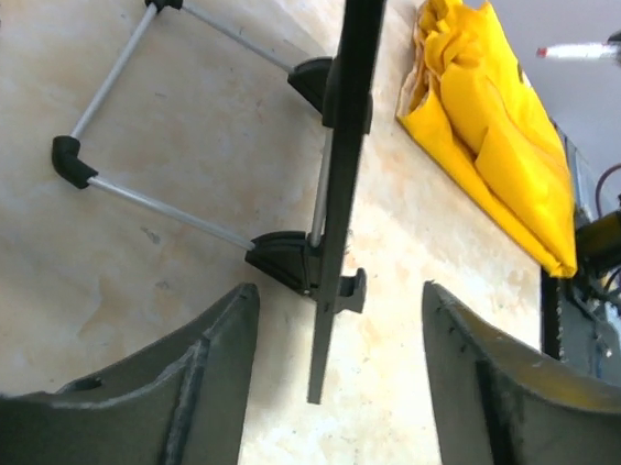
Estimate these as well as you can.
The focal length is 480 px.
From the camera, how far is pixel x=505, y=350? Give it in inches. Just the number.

3.9

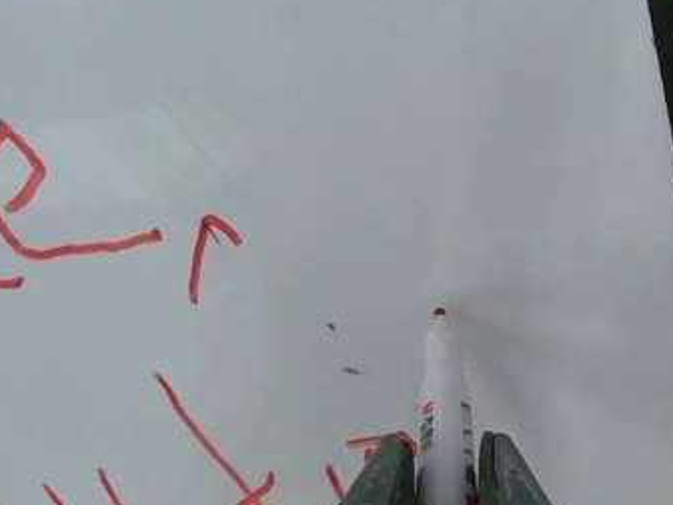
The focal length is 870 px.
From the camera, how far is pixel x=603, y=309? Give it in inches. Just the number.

8.1

